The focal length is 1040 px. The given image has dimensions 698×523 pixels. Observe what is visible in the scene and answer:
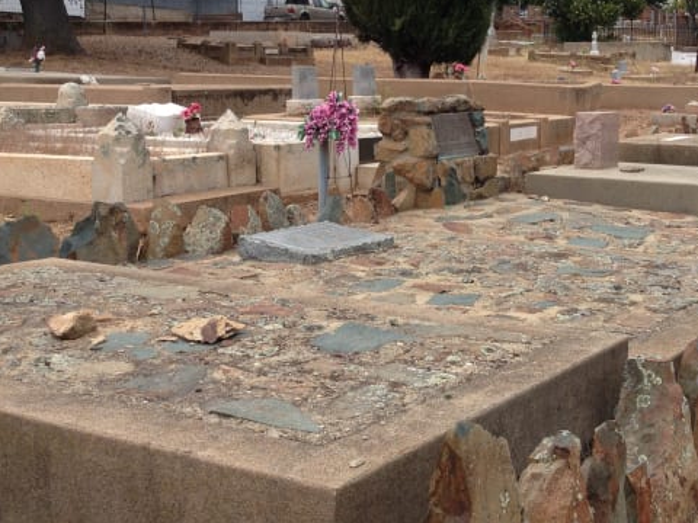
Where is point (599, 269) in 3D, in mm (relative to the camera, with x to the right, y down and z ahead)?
(1603, 53, 6569)

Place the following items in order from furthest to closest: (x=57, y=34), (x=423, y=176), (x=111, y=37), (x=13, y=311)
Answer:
(x=111, y=37)
(x=57, y=34)
(x=423, y=176)
(x=13, y=311)

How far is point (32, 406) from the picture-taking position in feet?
10.4

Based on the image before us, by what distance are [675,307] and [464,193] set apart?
13.6 ft

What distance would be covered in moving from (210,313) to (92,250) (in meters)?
2.15

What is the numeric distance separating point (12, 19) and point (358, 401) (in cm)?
3607

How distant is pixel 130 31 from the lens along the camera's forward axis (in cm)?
3877

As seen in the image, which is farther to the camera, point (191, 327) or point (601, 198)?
point (601, 198)

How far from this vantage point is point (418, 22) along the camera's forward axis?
21249mm

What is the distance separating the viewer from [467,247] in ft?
23.8

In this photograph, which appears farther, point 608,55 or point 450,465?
point 608,55

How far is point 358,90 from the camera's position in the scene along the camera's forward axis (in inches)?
673

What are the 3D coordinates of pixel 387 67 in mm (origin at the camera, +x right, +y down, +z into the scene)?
(1014, -5117, 27305)

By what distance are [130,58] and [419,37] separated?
9878mm

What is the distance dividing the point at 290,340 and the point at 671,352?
1.63m

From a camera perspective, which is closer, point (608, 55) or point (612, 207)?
point (612, 207)

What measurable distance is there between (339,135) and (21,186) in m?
2.84

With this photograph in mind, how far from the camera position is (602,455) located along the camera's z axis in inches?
120

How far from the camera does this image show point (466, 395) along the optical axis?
322 cm

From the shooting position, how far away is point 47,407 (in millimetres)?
3164

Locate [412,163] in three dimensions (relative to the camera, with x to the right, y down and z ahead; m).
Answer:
(0.56, -0.87, 9.18)

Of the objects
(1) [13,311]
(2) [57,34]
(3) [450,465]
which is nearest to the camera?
(3) [450,465]

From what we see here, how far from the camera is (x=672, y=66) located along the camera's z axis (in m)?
34.4
